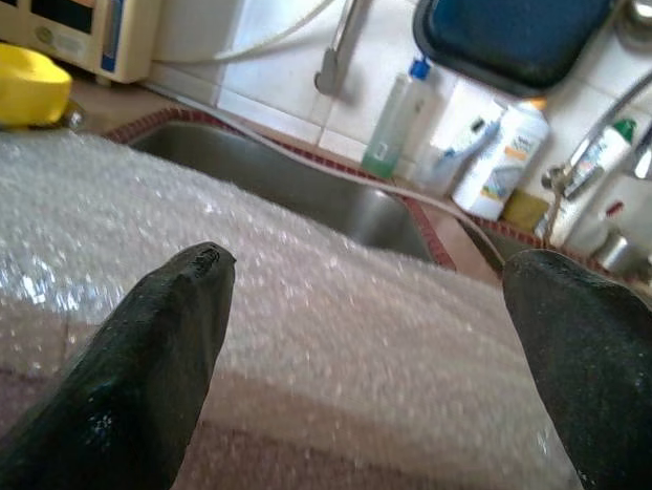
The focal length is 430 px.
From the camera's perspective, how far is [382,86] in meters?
0.742

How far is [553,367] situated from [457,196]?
74.3 centimetres

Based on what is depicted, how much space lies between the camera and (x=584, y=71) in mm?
732

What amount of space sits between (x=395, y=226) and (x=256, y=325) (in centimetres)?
46.1

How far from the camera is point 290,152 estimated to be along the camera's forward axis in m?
0.693

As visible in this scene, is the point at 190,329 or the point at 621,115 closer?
the point at 190,329

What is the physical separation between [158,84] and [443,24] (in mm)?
490

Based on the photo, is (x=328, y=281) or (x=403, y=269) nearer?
(x=328, y=281)

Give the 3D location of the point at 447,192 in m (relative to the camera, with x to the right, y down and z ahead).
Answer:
(0.236, -0.103, 0.812)

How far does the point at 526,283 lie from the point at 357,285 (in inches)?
8.93

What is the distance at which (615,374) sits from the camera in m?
0.066

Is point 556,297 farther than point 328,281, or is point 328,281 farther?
point 328,281

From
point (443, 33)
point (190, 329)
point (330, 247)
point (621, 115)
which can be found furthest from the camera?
point (621, 115)

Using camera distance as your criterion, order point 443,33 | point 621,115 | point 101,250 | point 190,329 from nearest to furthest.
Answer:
point 190,329 < point 101,250 < point 443,33 < point 621,115

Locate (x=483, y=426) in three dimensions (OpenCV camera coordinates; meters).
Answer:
(0.104, 0.119, 0.274)

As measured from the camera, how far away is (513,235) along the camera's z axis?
2.575ft

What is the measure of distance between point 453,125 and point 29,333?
2.385 feet

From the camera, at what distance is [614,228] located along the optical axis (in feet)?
2.619

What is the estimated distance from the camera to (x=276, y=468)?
27.8 cm

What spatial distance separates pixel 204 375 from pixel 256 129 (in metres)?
0.685

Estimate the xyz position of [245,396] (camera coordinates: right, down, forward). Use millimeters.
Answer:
(-49, 92, 256)

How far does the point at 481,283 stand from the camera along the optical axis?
437mm

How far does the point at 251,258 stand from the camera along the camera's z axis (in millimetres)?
304
